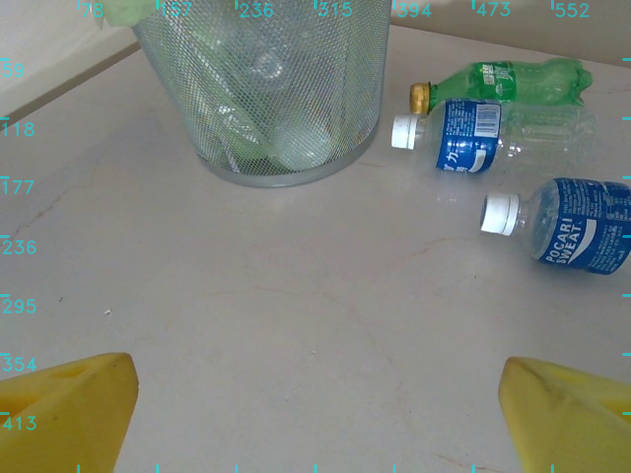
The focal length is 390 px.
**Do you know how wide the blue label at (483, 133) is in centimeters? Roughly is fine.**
~4 centimetres

